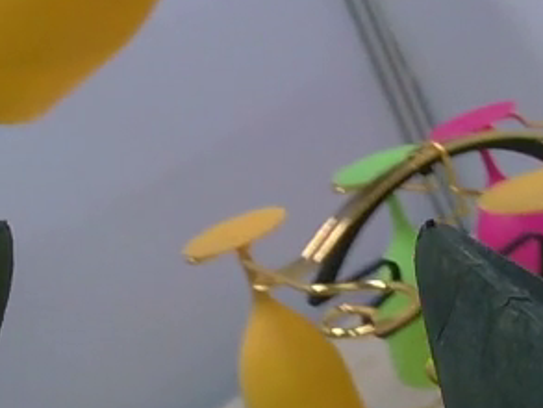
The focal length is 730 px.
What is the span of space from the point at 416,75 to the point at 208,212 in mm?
349

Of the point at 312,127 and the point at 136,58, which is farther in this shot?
the point at 312,127

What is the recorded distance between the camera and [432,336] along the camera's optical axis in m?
0.144

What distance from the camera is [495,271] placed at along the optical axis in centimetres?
11.8

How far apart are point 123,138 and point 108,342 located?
0.252 meters

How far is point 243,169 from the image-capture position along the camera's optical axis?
0.960 meters

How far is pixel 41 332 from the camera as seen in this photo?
0.868 m

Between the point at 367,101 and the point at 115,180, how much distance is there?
375mm

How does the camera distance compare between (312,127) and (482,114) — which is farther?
(312,127)

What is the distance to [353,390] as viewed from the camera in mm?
516

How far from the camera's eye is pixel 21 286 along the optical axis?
2.800 feet

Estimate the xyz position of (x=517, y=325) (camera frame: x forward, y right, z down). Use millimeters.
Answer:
(104, 34, 17)

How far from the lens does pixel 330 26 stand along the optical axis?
0.998 meters

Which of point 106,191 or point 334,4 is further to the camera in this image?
point 334,4

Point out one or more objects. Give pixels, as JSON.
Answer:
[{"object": "rack", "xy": [456, 177]}]

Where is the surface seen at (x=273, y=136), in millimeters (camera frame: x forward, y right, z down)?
(975, 1, -92)

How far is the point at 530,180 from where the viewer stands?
1.272ft

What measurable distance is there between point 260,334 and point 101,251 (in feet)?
1.439
